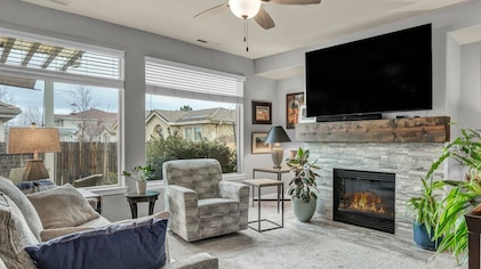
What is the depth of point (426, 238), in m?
3.469
